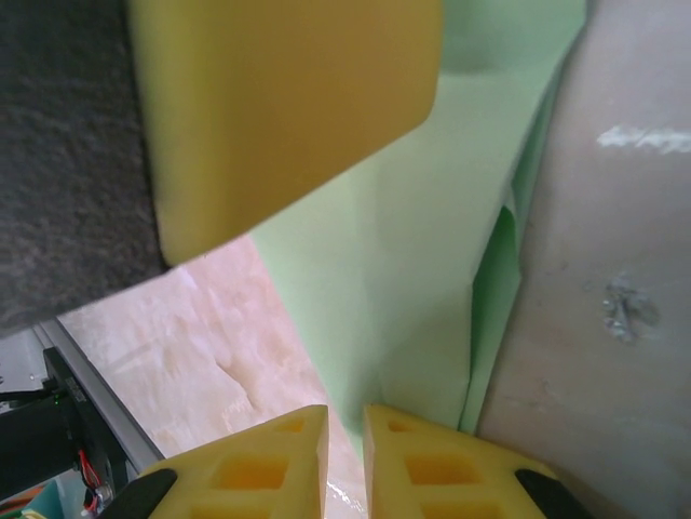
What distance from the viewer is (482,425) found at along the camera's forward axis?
0.075m

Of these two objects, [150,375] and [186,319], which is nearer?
[186,319]

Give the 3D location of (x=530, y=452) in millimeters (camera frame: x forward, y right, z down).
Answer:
(69, 30, 31)

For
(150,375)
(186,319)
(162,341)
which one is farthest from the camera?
(150,375)

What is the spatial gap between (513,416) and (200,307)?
4.48 inches

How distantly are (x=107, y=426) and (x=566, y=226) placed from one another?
1.092ft

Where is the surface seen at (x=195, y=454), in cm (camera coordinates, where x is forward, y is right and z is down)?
(6.9, -2.4, 3.1)

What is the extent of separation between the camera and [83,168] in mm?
24

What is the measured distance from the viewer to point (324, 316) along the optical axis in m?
0.097

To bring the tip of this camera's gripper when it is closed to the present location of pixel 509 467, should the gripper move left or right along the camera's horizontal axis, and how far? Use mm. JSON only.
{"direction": "right", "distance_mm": 24}

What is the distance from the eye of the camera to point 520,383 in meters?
0.068

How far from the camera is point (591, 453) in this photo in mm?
62

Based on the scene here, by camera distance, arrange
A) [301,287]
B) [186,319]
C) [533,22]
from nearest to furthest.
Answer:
[533,22] < [301,287] < [186,319]

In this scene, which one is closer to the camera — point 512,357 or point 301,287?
point 512,357

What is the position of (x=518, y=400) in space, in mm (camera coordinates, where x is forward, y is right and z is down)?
(69, 28, 22)

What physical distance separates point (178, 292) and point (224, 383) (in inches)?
1.56

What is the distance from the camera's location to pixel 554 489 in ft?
0.191

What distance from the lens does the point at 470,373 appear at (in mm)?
73

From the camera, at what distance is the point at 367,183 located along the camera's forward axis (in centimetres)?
7.9

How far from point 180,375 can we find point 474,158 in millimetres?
157

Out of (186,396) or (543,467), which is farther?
(186,396)

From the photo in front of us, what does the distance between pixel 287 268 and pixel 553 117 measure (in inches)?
2.56

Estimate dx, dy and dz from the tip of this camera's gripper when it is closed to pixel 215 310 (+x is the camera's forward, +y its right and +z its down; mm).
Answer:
(49, -44, -20)

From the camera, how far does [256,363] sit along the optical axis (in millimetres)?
129

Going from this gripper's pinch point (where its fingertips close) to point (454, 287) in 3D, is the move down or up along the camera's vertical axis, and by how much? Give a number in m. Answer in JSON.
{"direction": "up", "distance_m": 0.031}

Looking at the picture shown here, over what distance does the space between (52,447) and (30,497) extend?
0.476m

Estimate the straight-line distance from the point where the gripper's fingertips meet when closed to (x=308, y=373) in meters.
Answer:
0.022
